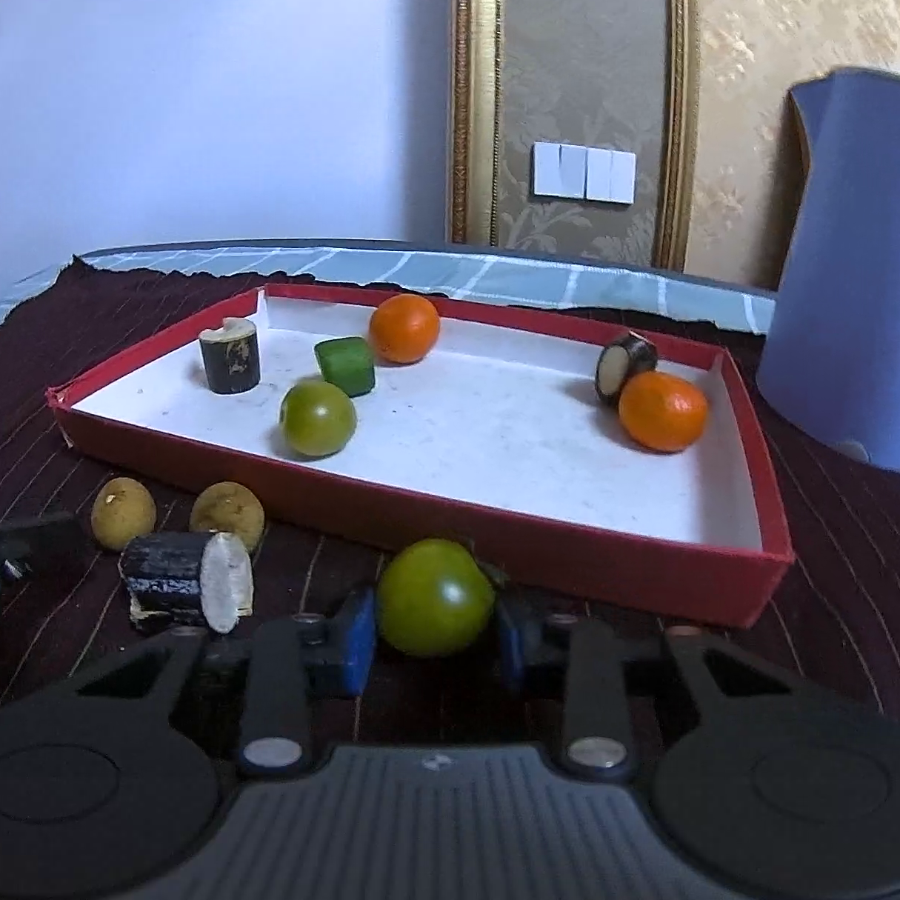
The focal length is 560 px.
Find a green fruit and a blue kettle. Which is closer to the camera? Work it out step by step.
Green fruit: pixel (434, 596), depth ≈ 12.8 cm
Blue kettle: pixel (874, 358), depth ≈ 23.4 cm
Comparison: 12.8 < 23.4
Closer: green fruit
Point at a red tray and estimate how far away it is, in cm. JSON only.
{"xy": [491, 442], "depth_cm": 25.7}
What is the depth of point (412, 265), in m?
0.55
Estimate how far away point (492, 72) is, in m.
0.70
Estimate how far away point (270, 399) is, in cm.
29.5
